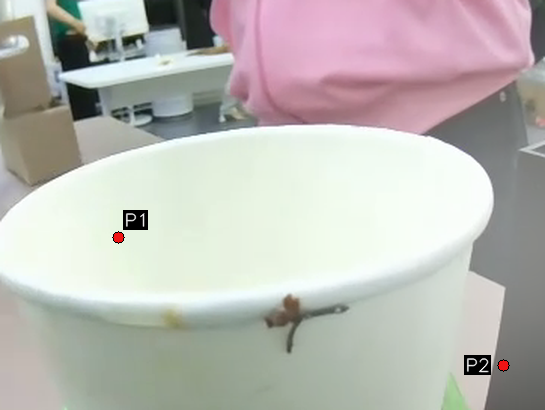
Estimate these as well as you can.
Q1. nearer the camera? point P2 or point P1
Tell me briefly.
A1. It's point P1.

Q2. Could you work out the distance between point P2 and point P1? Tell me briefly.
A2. It comes to 16.3 cm.

